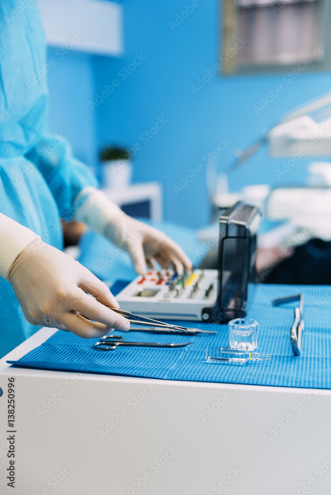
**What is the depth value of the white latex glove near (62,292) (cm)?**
78.5cm.

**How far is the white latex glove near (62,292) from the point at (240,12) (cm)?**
224.2cm.

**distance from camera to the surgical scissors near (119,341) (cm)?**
88.4cm.

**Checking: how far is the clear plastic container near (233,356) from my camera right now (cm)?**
83.8cm.

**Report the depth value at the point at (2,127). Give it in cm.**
96.8cm.

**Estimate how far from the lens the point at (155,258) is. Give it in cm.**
118.8cm.

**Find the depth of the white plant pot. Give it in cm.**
289.1cm.

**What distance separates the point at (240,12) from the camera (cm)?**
279.7cm.

